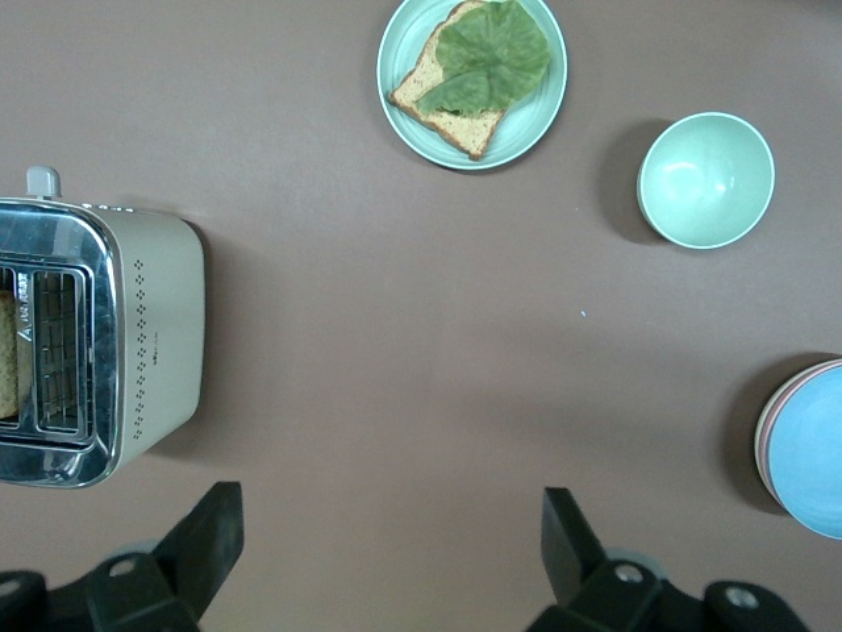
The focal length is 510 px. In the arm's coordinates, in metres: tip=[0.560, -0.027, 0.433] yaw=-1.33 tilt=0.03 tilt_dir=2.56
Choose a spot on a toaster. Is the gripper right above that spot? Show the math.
Toaster: pixel (99, 344)
Spot straight below the gripper: (425, 333)
Offset right in the picture ≈ -0.271 m
Offset up in the picture ≈ 0.020 m, after correcting for the viewing angle (in raw pixels, the point is below the landing spot)
Picture right, in the arm's axes = (cos(yaw), sin(yaw)) = (cos(-1.33), sin(-1.33)) = (0.238, -0.971)
Picture up, in the arm's axes = (-sin(yaw), cos(yaw)) = (0.971, 0.238)
Move = offset right · picture right + offset up · picture up = -0.271 · (0.238, -0.971) + 0.020 · (0.971, 0.238) = (-0.045, 0.268) m
Goal = tip + move = (0.560, -0.027) + (-0.045, 0.268) = (0.515, 0.241) m
Distance to move = √((-0.045)² + 0.268²) = 0.272 m
Lined up (within 0.02 m)? 0.272 ≥ 0.02, so no
